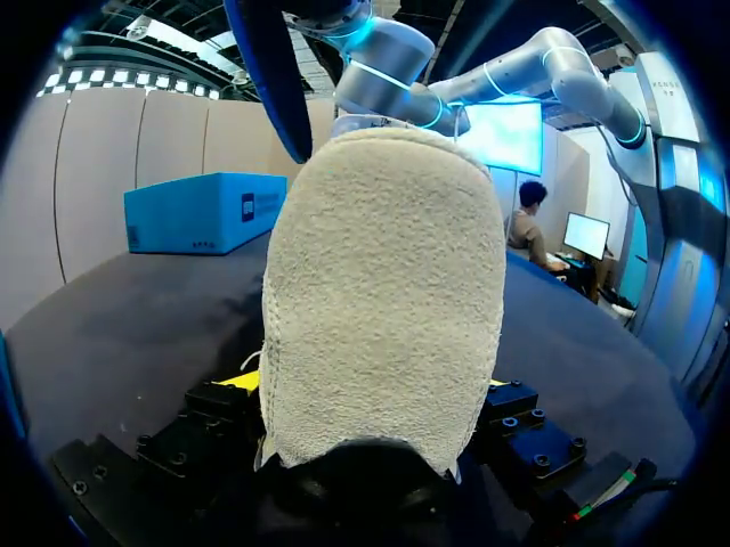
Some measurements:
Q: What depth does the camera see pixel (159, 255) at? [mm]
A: 348 millimetres
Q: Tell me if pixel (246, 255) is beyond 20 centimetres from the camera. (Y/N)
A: Y
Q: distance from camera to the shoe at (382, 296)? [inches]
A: 2 inches
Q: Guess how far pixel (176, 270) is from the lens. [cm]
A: 29 centimetres
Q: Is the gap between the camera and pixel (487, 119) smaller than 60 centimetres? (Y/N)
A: N
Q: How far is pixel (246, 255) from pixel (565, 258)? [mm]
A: 2546 millimetres
